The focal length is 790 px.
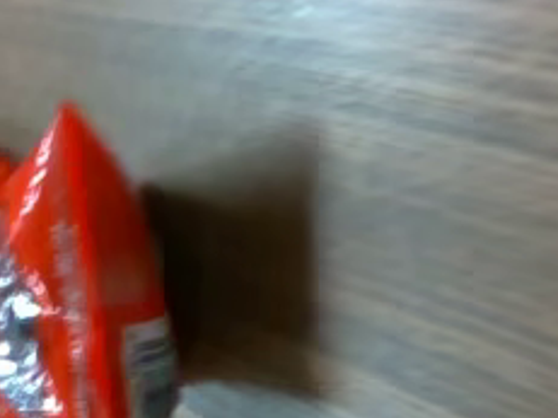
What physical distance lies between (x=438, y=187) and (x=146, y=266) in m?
0.075

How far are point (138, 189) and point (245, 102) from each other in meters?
0.049

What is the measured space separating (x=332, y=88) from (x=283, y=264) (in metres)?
0.049

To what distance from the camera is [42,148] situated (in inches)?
7.22

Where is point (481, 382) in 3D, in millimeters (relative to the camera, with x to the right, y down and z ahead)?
(47, 41, 191)

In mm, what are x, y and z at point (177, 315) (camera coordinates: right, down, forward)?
(-32, 33, 242)

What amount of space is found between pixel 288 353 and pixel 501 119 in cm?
8.5

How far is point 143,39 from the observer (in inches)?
9.28

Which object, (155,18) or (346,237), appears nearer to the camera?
(346,237)

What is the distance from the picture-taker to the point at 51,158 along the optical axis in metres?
0.182

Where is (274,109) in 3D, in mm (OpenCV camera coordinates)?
(-2, -26, 214)

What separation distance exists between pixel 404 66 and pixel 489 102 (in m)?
0.022

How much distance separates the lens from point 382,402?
206 millimetres

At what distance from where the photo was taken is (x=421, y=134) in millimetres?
192

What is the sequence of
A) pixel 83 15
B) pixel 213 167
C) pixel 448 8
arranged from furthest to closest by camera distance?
1. pixel 83 15
2. pixel 213 167
3. pixel 448 8

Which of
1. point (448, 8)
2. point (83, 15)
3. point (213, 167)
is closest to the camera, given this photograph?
point (448, 8)

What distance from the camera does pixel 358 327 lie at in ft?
0.680

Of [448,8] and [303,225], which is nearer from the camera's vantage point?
[448,8]

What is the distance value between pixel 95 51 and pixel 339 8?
8.7cm

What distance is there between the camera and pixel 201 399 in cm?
24.1

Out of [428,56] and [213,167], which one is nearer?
[428,56]

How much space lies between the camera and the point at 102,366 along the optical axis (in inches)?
7.39

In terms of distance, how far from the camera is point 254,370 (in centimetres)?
22.8
